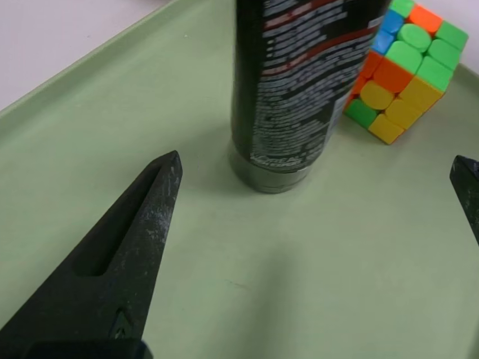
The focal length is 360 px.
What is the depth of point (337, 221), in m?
0.204
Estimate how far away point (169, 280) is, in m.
0.171
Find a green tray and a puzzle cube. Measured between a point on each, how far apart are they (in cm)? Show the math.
Green tray: at (324, 276), depth ≈ 18.9 cm
Puzzle cube: at (419, 44), depth ≈ 19.8 cm
Difference in the image plane ≈ 13.5 cm
Depth difference = 19.8 - 18.9 = 0.9 cm
Distance = sqrt(difference in the image plane^2 + depth difference^2) = sqrt(13.5^2 + 0.9^2) = 13.5 cm
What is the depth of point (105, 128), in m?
0.197
